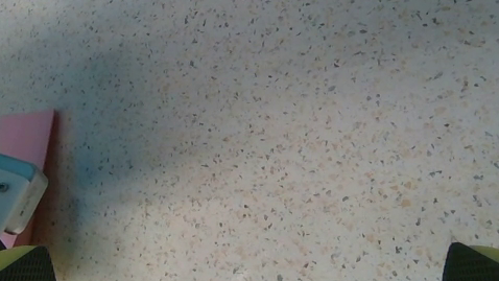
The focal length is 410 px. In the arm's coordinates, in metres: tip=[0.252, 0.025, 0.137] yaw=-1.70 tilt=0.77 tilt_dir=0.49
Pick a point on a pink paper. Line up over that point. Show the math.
Pink paper: pixel (23, 132)
Where the gripper would land: (378, 215)
Gap right in the image ~ -0.306 m
Gap up in the image ~ 0.061 m
Image right, in the arm's axes = (cos(yaw), sin(yaw)) = (cos(-1.70), sin(-1.70)) = (-0.129, -0.992)
Image up, in the arm's axes = (-sin(yaw), cos(yaw)) = (0.992, -0.129)
Move = gap right * image right + gap up * image up = -0.306 * (-0.129, -0.992) + 0.061 * (0.992, -0.129) = (0.100, 0.296) m
Goal = tip + move = (0.252, 0.025) + (0.100, 0.296) = (0.352, 0.321) m
Length of the move = sqrt(0.100**2 + 0.296**2) = 0.312 m
Lined up already (within 0.02 m)? 0.312 >= 0.02, so no
